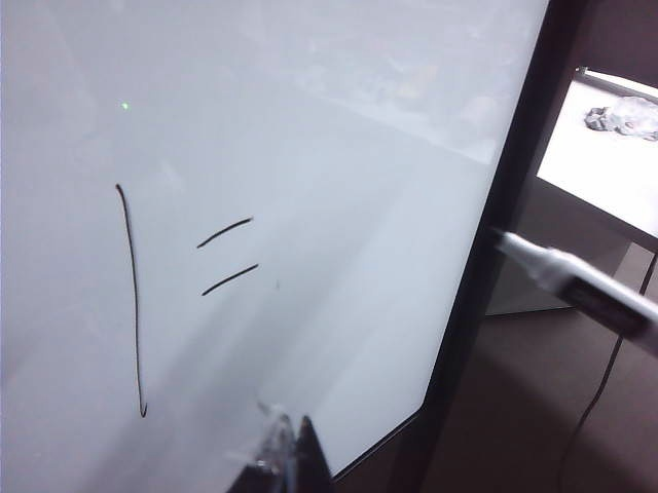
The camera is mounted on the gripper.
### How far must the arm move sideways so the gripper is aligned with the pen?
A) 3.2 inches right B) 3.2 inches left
A

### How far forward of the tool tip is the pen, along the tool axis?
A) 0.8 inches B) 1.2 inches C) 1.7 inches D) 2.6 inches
D

